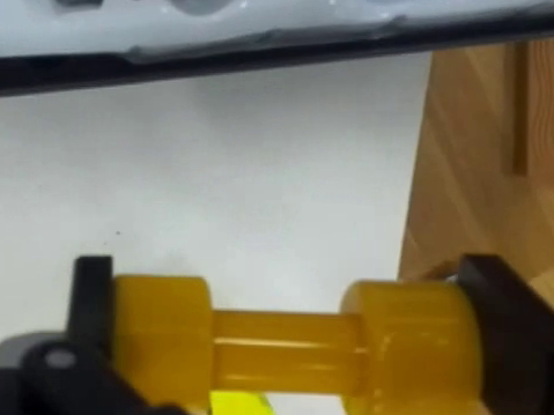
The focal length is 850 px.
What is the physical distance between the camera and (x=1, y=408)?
0.11 m

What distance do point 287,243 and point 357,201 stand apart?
0.95 inches

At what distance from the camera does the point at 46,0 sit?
0.596 ft

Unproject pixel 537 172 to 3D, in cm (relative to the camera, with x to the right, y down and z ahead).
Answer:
(10.8, -1.5, 38.5)

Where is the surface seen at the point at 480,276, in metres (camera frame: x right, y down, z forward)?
(0.036, 0.012, 0.162)

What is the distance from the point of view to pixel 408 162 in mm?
258

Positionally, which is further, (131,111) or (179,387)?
(131,111)

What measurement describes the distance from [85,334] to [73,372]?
0.52 inches

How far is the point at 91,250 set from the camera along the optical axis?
9.79 inches

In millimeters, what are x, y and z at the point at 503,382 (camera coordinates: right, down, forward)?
(38, 30, 153)

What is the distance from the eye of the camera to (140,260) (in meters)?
0.25

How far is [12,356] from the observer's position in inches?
4.94

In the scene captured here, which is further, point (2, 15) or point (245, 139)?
point (245, 139)

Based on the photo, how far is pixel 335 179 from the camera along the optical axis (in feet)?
0.84

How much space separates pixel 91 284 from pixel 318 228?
0.405 ft

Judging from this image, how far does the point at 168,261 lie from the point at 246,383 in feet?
0.34

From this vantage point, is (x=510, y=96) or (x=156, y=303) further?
(x=510, y=96)

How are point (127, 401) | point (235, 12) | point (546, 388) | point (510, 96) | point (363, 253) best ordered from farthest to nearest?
point (510, 96) → point (363, 253) → point (235, 12) → point (546, 388) → point (127, 401)

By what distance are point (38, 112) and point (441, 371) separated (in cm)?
13.3

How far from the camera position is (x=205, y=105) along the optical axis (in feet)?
0.79

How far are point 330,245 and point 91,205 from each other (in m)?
0.07

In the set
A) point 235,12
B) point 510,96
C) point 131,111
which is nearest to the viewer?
point 235,12

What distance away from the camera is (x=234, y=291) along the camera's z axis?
10.26 inches
